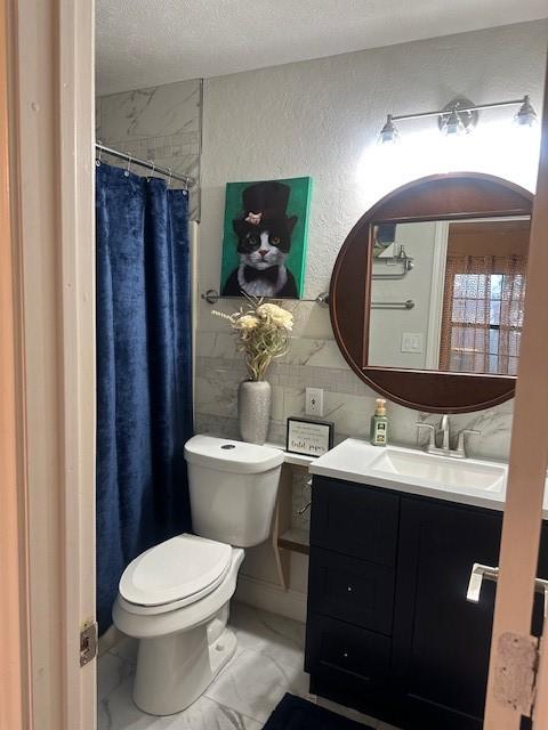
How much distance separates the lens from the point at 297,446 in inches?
82.7

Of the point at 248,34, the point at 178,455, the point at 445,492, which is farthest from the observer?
the point at 178,455

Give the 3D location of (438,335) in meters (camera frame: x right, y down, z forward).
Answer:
(0.63, -0.11, 1.90)

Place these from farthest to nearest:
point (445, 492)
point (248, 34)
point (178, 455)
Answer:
point (178, 455), point (248, 34), point (445, 492)

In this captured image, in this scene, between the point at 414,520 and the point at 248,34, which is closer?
the point at 414,520

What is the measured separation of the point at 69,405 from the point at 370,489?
3.85 feet

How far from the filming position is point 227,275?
2262 mm

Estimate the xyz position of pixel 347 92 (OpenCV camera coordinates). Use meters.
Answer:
(0.29, -1.08, 1.97)

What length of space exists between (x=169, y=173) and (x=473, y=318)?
1.44m

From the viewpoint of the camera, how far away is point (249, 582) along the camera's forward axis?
237 centimetres

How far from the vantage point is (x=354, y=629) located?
1.70m

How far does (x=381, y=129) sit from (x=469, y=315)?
2.56 feet

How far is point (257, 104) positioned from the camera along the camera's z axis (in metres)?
2.16

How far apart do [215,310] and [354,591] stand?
133 centimetres

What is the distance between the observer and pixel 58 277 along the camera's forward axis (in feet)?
2.16

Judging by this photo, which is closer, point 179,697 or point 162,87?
point 179,697

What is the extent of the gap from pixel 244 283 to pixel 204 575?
1.21 m

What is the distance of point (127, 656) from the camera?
6.73ft

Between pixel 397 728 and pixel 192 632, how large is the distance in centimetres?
78

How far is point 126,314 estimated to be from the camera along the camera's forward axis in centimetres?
194

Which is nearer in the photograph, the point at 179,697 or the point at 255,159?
the point at 179,697

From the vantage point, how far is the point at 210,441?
6.92 feet

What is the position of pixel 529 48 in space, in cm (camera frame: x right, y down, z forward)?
(87, -107, 169)
